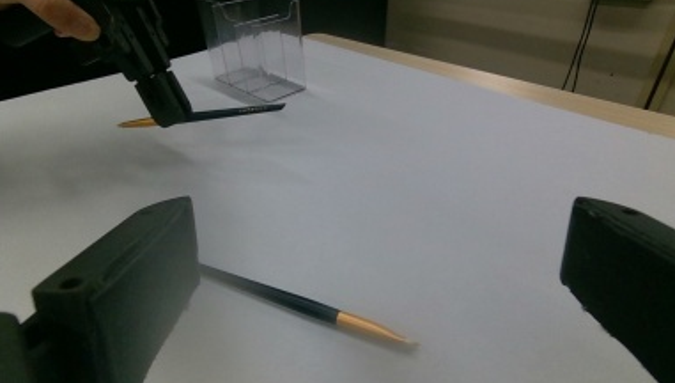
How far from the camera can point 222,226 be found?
27.3 centimetres

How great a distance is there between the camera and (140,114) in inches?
16.90

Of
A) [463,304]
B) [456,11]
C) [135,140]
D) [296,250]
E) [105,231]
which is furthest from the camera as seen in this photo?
[456,11]

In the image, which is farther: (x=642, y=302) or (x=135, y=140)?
(x=135, y=140)

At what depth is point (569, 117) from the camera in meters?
0.370

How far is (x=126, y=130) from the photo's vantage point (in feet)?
1.308

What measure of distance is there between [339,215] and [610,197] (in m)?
0.195

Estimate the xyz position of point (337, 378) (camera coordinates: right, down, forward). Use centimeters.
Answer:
(0.0, 8.8, 18.1)

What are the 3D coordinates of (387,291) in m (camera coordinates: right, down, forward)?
(0.028, 0.057, 0.220)

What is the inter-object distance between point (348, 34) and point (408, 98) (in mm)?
948

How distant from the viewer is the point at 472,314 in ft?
0.667

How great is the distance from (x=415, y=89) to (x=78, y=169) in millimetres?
351

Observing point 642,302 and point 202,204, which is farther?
point 202,204

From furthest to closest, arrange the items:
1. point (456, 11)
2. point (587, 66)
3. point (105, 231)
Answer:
1. point (456, 11)
2. point (587, 66)
3. point (105, 231)

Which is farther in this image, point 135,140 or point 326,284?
point 135,140

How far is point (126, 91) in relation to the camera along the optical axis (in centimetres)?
49.0

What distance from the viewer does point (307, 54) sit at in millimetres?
569

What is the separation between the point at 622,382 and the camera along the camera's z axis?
170mm

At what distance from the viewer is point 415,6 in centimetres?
162.6

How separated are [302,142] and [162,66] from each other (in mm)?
133

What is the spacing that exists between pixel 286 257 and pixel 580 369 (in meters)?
0.166

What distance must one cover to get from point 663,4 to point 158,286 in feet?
5.015

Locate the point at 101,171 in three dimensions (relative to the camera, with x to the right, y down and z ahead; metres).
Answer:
(-0.207, -0.018, 0.338)
